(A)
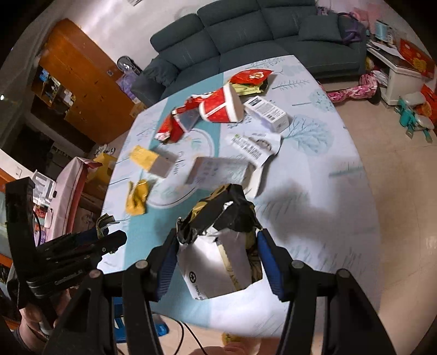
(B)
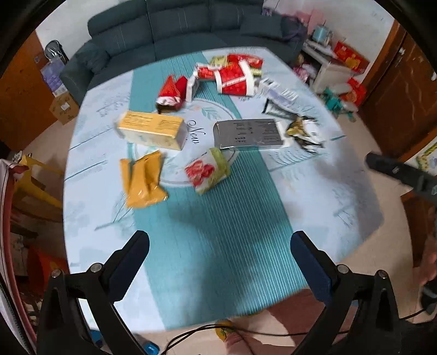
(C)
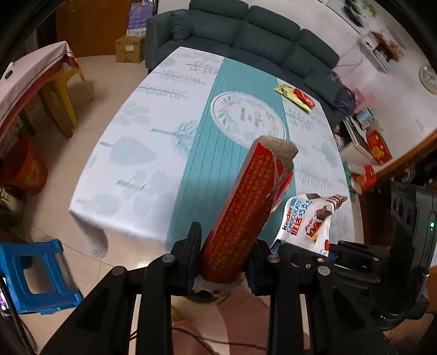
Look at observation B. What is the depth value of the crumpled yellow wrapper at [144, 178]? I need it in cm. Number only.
23.0
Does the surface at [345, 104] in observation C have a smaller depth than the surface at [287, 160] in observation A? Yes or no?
no
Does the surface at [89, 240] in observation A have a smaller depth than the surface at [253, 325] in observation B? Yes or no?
yes
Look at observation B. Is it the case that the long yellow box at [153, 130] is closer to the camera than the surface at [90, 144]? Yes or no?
yes
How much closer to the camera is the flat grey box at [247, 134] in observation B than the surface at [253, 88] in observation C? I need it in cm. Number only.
19.3
